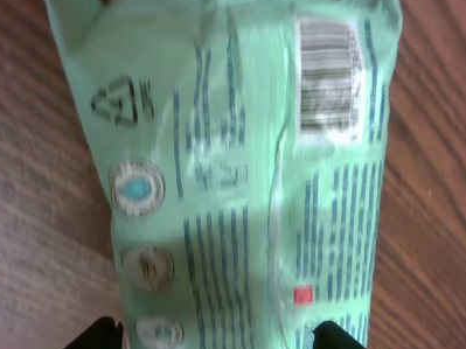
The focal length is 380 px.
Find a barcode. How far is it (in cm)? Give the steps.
Location: (331, 65)
Edges: (330, 21), (330, 139)
Size in the image = 139 − 21 = 118 px
Physical size ≈ 2.5 cm
Depth = focal length × physical size / size in the image = 380 × 2.5 / 118 = 8.1 cm
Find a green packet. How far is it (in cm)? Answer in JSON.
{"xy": [229, 81], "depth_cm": 7.9}
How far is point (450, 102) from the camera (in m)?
0.124
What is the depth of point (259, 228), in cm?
9.1
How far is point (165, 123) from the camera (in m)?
0.078
